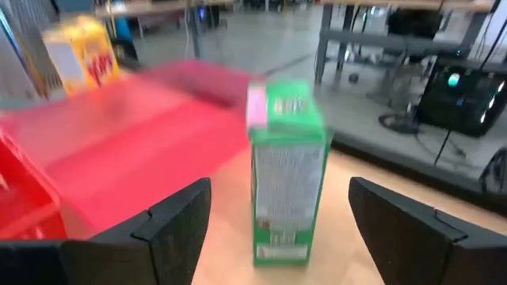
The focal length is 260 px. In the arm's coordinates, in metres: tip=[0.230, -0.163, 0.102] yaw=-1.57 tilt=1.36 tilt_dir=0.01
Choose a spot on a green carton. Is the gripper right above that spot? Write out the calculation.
Green carton: at (287, 134)
Going straight down, the gripper lands: below the picture
Offset right in the picture ~ 0.006 m
Offset up in the picture ~ 0.031 m
Picture right, in the arm's axes = (cos(yaw), sin(yaw)) = (cos(-1.57), sin(-1.57)) = (0.001, -1.000)
Picture up, in the arm's axes = (-sin(yaw), cos(yaw)) = (1.000, 0.001)
Move = offset right * picture right + offset up * picture up = 0.006 * (0.001, -1.000) + 0.031 * (1.000, 0.001) = (0.031, -0.006) m
Target = tip + move = (0.230, -0.163) + (0.031, -0.006) = (0.261, -0.169) m
Distance to move = sqrt(0.031**2 + (-0.006)**2) = 0.032 m
Lined up (within 0.02 m)? 0.032 >= 0.02, so no
